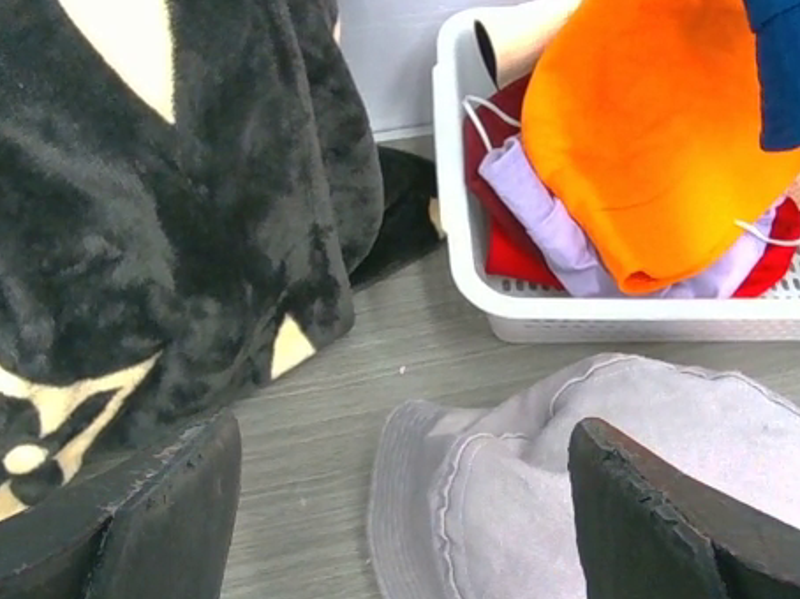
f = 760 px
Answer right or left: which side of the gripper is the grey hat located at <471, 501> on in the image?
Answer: Right.
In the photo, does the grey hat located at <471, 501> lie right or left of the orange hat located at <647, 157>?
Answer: Left.
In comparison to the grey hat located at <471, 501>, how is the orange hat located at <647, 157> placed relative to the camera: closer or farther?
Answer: Farther.
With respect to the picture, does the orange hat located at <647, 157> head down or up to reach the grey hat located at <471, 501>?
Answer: Down.
